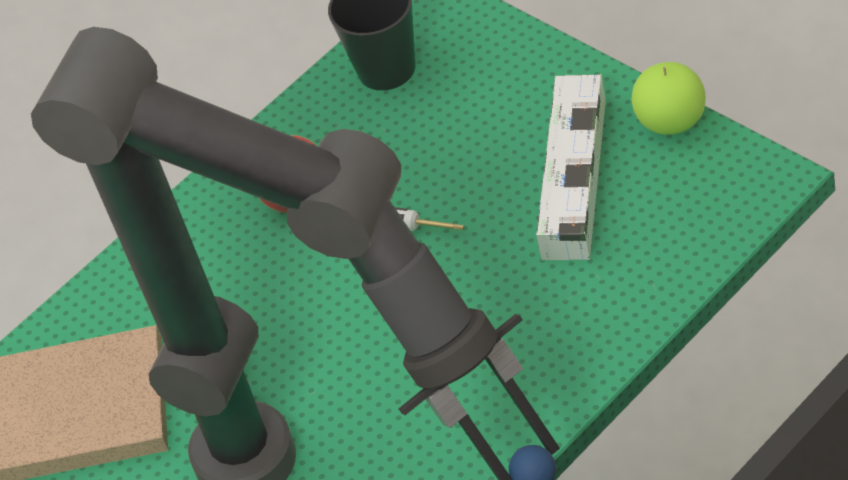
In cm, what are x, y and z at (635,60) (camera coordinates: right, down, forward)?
(30.1, -25.6, 348.3)

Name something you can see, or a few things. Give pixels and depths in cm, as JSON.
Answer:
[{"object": "box", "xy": [571, 168], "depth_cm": 230.2}, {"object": "cup", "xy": [376, 39], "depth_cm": 239.4}]

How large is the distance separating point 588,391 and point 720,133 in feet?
1.060

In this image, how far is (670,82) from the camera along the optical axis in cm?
231.6

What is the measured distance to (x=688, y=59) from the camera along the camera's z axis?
11.373 ft

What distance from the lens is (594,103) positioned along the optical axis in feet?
7.712

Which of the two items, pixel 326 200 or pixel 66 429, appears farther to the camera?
pixel 66 429

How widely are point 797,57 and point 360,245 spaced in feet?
5.347

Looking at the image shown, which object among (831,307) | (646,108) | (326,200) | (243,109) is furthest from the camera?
(243,109)

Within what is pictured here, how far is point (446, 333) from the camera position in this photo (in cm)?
196.2

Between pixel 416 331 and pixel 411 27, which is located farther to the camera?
pixel 411 27

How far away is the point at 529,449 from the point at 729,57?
1.531m

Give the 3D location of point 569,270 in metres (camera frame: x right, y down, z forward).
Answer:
(0.135, 0.028, 2.273)

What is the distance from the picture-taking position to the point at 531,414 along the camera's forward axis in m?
2.026

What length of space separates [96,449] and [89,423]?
0.031m

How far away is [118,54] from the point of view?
1818mm

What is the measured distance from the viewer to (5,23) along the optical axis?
376.5 centimetres

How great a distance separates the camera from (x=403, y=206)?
92.89 inches
